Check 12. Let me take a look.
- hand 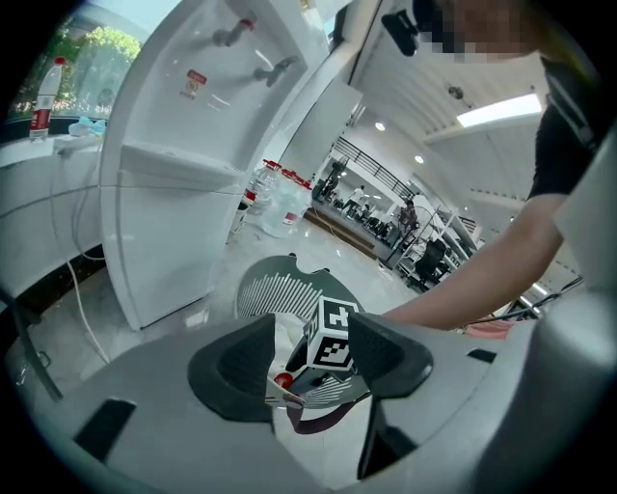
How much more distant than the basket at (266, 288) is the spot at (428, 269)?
Something like 2.04 meters.

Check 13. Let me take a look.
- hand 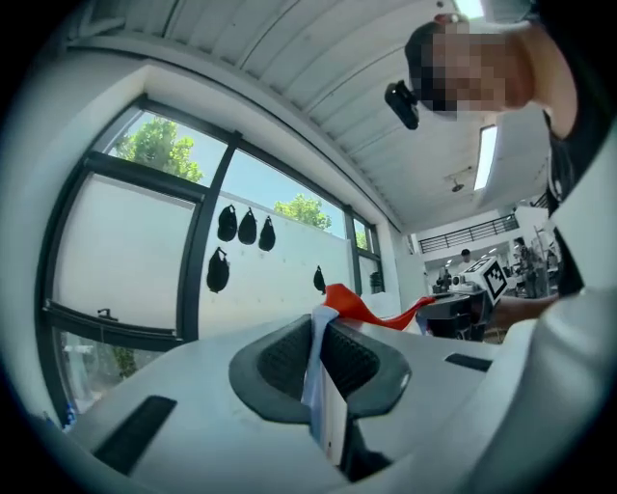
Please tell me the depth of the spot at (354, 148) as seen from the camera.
I'd estimate 1.48 meters.

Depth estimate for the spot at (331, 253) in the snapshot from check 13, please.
Approximately 1.63 meters.

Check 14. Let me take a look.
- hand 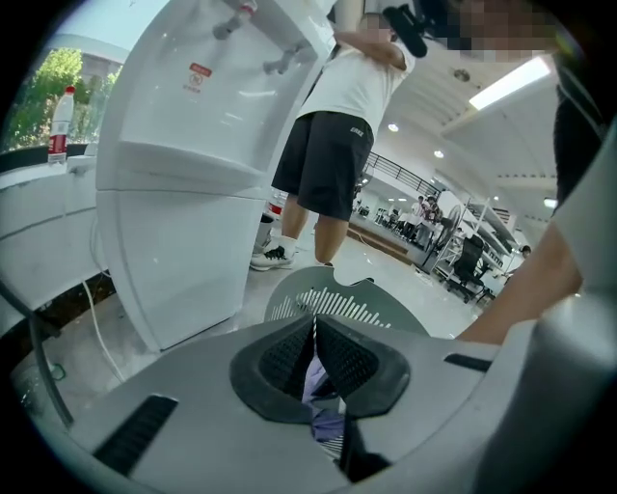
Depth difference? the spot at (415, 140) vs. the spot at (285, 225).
It's 3.97 meters deeper.

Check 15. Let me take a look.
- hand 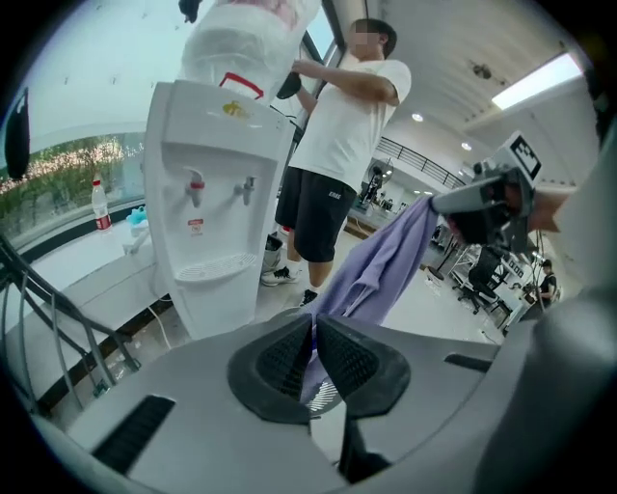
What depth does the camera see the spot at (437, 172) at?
4.66 meters from the camera.

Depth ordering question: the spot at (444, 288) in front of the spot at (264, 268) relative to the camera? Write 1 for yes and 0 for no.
0

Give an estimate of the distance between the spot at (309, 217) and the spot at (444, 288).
Roughly 2.82 meters in a straight line.

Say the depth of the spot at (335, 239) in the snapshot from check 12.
I'd say 2.27 meters.

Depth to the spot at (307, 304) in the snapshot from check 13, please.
Roughly 1.21 meters.

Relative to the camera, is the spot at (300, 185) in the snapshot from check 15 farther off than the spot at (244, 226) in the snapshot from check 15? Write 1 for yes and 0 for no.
1

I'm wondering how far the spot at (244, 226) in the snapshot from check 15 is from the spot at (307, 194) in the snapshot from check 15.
I get 0.28 meters.

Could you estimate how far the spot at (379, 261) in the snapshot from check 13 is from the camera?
Roughly 2.45 meters.

